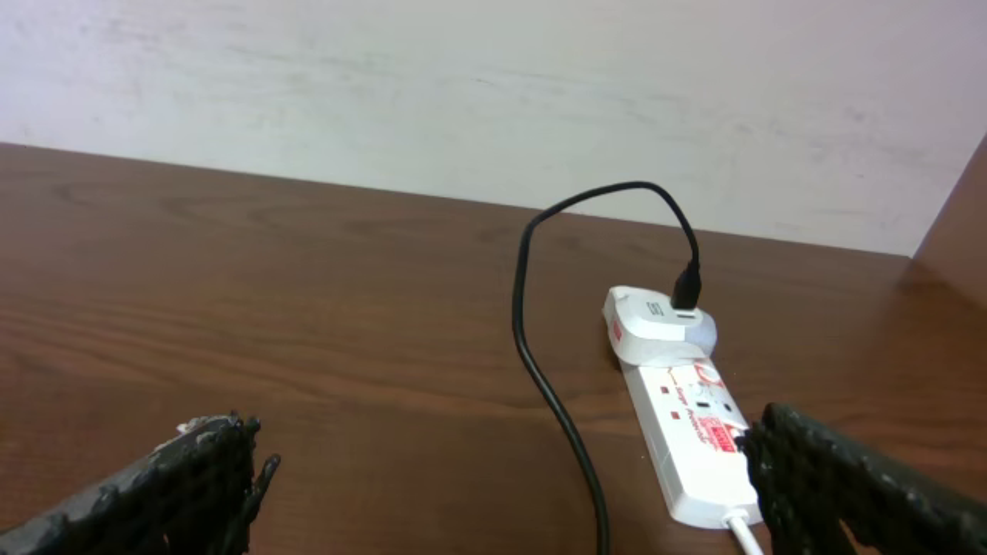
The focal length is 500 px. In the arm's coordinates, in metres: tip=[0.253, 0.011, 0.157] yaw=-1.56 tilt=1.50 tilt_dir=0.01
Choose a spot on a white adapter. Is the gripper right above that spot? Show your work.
White adapter: at (663, 338)
Where the gripper would land: below the image
Offset right in the image: about 0.129 m
Offset up in the image: about 0.211 m
Image right, in the arm's axes = (cos(yaw), sin(yaw)) = (cos(-1.56), sin(-1.56)) = (0.011, -1.000)
Image up, in the arm's axes = (-sin(yaw), cos(yaw)) = (1.000, 0.011)
Move = offset right * image right + offset up * image up = 0.129 * (0.011, -1.000) + 0.211 * (1.000, 0.011) = (0.212, -0.127) m
Goal = tip + move = (0.253, 0.011) + (0.212, -0.127) = (0.465, -0.116) m
Length of the move = sqrt(0.212^2 + (-0.127)^2) = 0.247 m
Lined up (within 0.02 m)? 0.247 >= 0.02, so no
